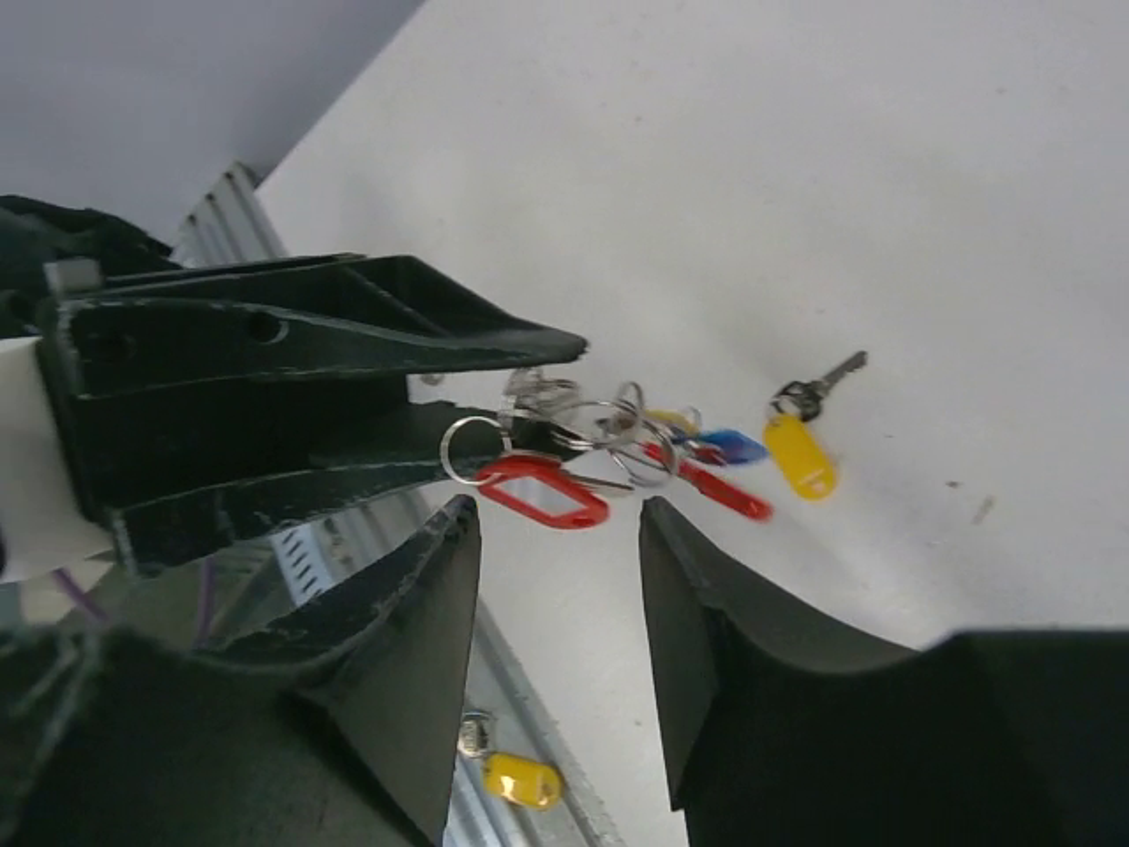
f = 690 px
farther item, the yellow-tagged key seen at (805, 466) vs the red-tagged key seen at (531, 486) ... the yellow-tagged key
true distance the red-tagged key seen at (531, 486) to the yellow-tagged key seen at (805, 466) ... 19.3 centimetres
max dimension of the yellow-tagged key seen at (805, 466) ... 4.8 centimetres
